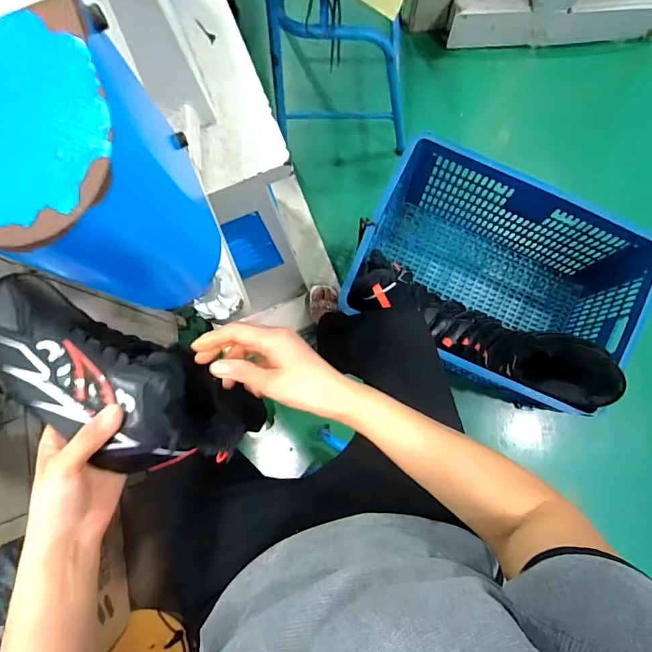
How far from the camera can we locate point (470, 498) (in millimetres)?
339

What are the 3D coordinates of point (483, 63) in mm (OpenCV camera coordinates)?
(444, -717, 1253)

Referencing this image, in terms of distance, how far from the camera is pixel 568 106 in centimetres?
136.2

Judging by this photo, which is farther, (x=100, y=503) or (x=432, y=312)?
(x=432, y=312)

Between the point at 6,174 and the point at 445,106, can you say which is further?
the point at 445,106

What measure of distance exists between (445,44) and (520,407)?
1.00m

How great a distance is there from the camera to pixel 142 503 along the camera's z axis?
1.09 meters

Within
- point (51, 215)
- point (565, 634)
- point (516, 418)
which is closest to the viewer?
point (51, 215)

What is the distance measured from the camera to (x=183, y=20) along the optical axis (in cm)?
55.5

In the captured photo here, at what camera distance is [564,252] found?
105.1 centimetres

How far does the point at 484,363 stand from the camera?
99.2 cm

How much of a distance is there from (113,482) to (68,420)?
73mm

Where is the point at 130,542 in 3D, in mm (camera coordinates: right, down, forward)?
(-499, 560, 1055)

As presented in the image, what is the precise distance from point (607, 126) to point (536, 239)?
0.57 meters

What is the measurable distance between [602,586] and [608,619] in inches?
1.06

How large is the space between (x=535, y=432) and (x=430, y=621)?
3.395ft

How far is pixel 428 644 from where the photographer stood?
20.7cm

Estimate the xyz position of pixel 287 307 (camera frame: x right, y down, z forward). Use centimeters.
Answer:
(-9.6, -4.0, 112.6)

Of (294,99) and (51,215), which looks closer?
(51,215)

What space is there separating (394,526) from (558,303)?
91.7cm

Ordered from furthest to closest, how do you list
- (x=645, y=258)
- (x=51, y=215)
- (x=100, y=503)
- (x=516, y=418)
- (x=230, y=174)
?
(x=516, y=418)
(x=645, y=258)
(x=230, y=174)
(x=100, y=503)
(x=51, y=215)

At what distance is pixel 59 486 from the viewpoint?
1.085ft

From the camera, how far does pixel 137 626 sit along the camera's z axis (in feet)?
3.24
